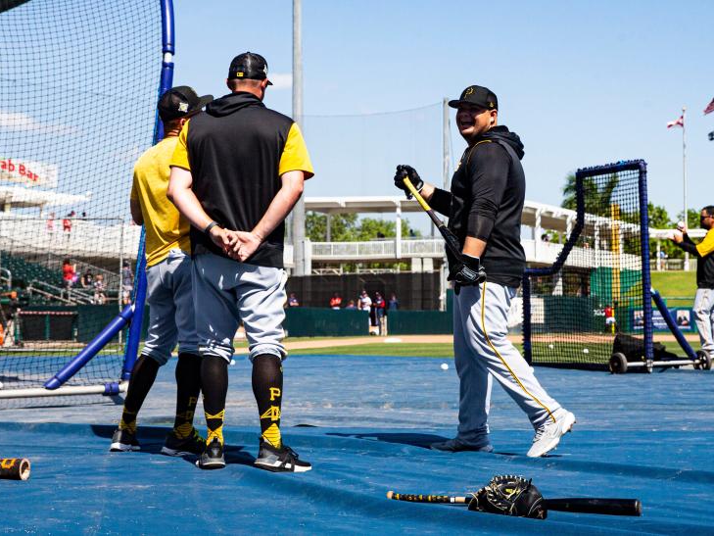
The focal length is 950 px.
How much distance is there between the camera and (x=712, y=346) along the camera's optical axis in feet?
43.2

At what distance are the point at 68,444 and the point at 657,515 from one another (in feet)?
11.6

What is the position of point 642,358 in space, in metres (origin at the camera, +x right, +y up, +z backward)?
(3.71, -1.17, -12.40)

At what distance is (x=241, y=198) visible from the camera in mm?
4701

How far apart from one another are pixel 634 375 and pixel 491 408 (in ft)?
13.9

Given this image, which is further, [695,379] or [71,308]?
[71,308]

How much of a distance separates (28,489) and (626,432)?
369 centimetres

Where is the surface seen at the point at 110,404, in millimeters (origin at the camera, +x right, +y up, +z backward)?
(-2183, -1204, -8414)

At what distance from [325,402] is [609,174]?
5.65 metres

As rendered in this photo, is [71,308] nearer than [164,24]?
No

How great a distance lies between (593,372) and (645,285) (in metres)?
1.34

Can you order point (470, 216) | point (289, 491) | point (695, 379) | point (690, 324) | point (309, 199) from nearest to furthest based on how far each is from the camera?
point (289, 491)
point (470, 216)
point (695, 379)
point (690, 324)
point (309, 199)

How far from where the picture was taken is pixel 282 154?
4.74m

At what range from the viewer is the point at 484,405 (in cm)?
537

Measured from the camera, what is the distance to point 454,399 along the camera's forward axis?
8.97 m

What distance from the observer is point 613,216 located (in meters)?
12.6

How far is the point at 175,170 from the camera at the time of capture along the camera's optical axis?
476cm

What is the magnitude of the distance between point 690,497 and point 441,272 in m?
42.9

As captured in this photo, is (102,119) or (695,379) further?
(695,379)

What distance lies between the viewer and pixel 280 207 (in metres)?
4.61

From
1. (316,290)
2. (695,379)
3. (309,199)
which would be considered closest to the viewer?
(695,379)

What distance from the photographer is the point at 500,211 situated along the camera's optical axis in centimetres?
535

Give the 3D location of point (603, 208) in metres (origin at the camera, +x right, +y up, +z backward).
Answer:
(3.33, 0.81, -12.86)
